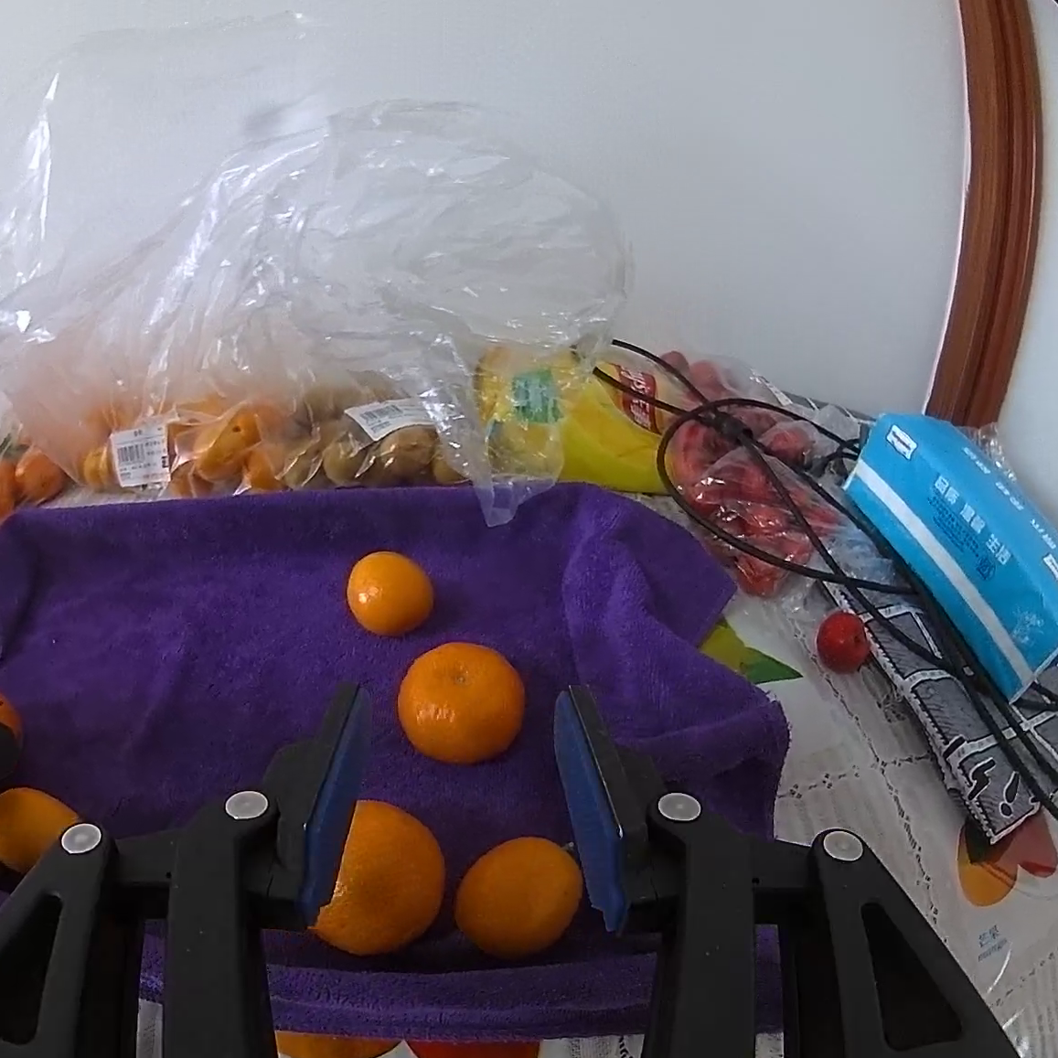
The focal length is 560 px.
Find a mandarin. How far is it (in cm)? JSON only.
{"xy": [462, 703], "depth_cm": 17.1}
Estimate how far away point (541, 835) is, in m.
0.16
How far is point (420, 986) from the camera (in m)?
0.10
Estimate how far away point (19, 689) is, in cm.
19.6
